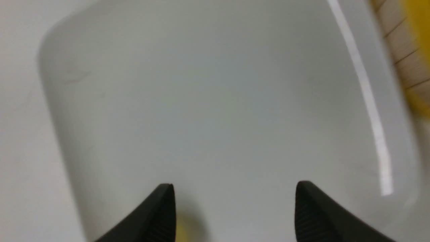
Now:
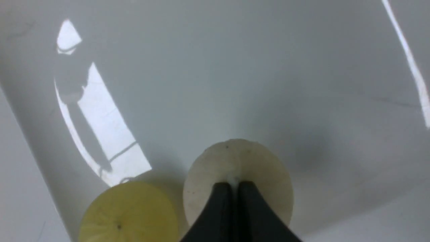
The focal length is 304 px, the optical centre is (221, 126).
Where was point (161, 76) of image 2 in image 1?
[203, 121]
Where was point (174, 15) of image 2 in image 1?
[218, 74]
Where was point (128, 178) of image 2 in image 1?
hidden
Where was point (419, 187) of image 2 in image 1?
[407, 227]
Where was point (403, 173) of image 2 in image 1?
[395, 215]
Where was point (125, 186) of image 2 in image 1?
hidden
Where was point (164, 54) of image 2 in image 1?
[207, 104]
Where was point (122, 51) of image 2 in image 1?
[171, 98]
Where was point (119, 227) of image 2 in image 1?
out of view
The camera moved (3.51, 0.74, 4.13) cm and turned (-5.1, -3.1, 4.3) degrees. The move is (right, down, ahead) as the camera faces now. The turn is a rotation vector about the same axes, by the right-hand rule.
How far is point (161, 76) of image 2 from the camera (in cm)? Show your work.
Match in image 1: (203, 121)
Lens distortion: small
With the camera's turn undone = (203, 121) rotated by (5.1, 3.1, -4.3) degrees = (218, 95)
Disparity in x = 218 - 161 = 57 px
Pixels from centre = 218 - 221 = -3 px
Depth = (focal length · move right - pixels from centre · move ahead) / disparity = (304 · 3.51 - (-3) · 4.13) / 57 = (1067.04 - (-12.39)) / 57 = 1079.43 / 57 = 18.9 cm
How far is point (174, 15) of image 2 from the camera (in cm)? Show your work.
Match in image 1: (218, 74)
Lens distortion: small
With the camera's turn undone = (218, 74) rotated by (5.1, 3.1, -4.3) degrees = (230, 45)
Disparity in x = 230 - 174 = 56 px
Pixels from centre = 230 - 221 = 9 px
Depth = (focal length · move right - pixels from centre · move ahead) / disparity = (304 · 3.51 - 9 · 4.13) / 56 = (1067.04 - 37.17) / 56 = 1029.87 / 56 = 18.4 cm
